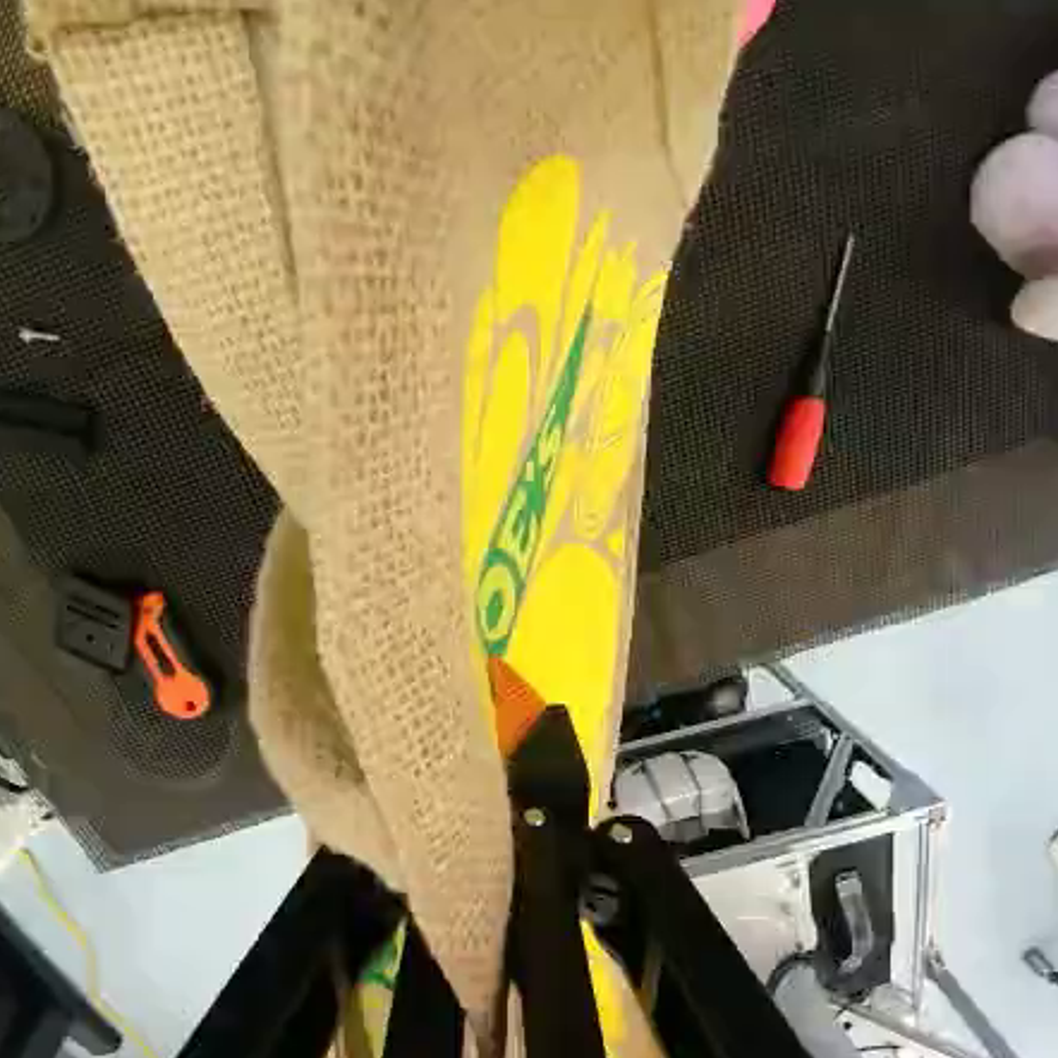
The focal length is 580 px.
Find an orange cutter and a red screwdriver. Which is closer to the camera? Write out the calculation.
Orange cutter: pixel (168, 659), depth ≈ 44.3 cm
Red screwdriver: pixel (805, 424), depth ≈ 40.0 cm
Comparison: 40.0 < 44.3
Closer to the camera: red screwdriver
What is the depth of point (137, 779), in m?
0.489
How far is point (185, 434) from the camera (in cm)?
39.4
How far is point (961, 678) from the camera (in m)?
1.276
